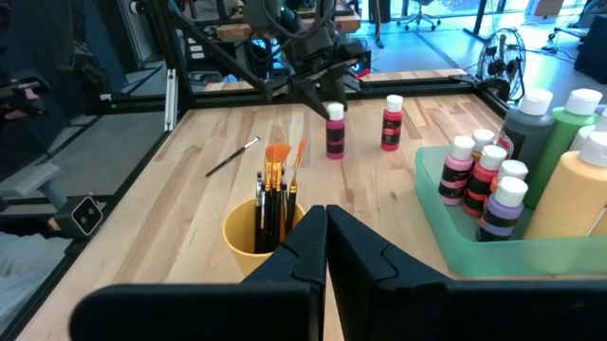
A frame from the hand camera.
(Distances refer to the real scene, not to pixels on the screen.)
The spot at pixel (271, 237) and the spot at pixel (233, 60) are 53.9 centimeters apart.
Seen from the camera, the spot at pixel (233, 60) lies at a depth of 72.8 centimeters.
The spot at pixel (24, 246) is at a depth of 64.6 centimeters.
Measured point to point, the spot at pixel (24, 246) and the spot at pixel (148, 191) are 37.4 centimeters apart.
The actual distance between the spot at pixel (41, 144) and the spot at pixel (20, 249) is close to 217.4 centimeters.
